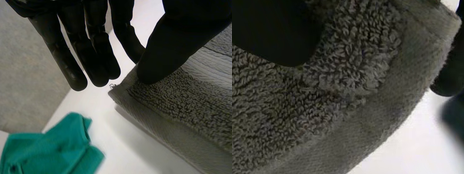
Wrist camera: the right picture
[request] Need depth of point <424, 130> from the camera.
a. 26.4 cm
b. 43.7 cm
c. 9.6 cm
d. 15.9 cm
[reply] a
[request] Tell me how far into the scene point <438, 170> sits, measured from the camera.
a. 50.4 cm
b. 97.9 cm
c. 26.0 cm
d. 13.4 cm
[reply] c
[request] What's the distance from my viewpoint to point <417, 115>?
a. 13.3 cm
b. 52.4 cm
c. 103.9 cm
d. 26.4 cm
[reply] d
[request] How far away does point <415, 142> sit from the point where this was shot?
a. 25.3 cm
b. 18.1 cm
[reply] a
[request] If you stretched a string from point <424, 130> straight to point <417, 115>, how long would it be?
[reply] 1.3 cm.
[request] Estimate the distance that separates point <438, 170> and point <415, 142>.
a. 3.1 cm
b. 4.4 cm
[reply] a
